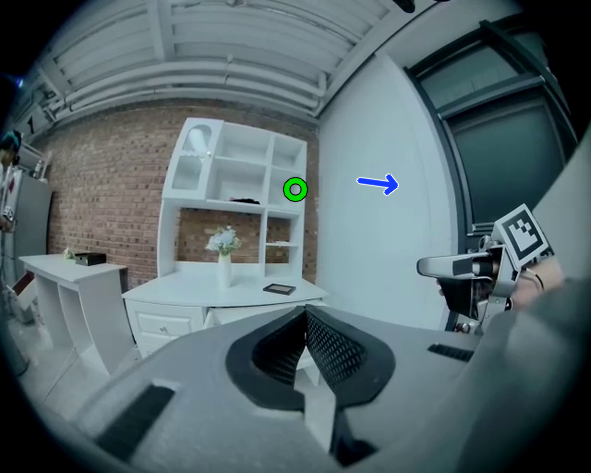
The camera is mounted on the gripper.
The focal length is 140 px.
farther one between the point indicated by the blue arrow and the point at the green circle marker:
The point at the green circle marker
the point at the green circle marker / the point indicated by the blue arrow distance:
78.4 centimeters
